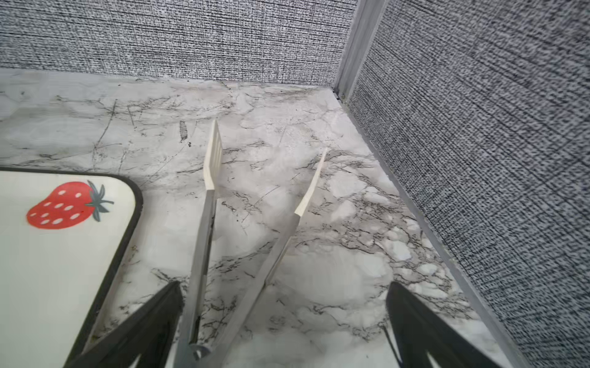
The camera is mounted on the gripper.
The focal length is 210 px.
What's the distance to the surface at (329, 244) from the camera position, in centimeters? ~22.4 cm.
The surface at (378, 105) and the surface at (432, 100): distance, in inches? ~4.6 in.
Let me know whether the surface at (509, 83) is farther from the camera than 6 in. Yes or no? Yes.
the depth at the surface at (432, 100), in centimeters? ~31.0 cm.
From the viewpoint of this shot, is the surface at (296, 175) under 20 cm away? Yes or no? No.
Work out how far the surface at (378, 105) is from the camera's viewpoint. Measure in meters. ~0.419 m.
